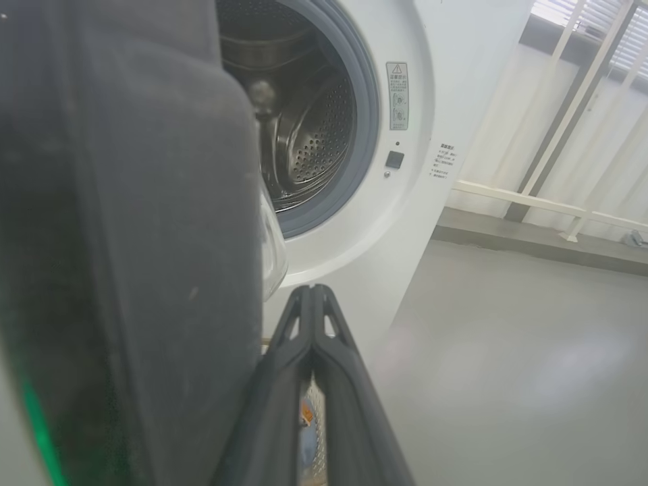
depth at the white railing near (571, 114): 50.3 inches.
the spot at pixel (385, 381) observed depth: 27.4 inches.
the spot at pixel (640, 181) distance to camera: 55.7 inches.
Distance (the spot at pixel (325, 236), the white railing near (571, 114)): 52.3 inches.
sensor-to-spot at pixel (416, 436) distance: 23.9 inches.
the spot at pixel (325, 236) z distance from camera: 19.9 inches.
